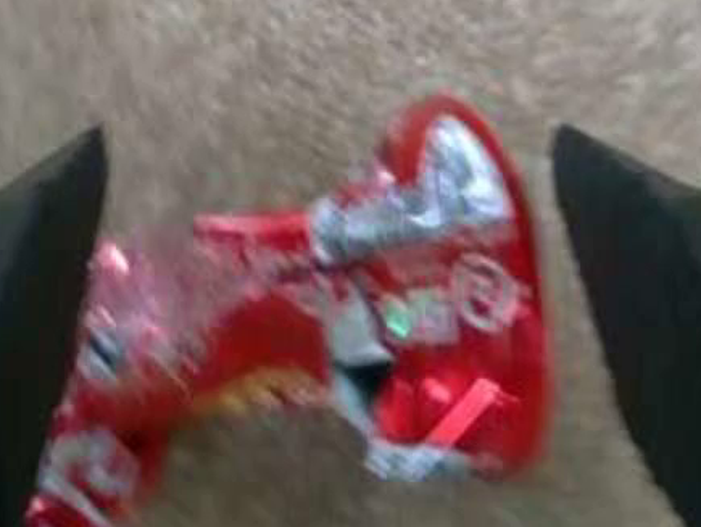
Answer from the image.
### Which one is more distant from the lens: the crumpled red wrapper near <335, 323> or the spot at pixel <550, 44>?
the spot at pixel <550, 44>

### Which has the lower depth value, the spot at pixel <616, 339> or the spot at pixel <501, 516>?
the spot at pixel <616, 339>

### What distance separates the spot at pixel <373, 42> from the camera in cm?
19.2 centimeters

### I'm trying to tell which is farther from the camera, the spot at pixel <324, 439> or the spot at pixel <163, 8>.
the spot at pixel <163, 8>

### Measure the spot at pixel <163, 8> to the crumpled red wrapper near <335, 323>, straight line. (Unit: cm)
9.7 centimeters

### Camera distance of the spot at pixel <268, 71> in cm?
19.2 centimeters

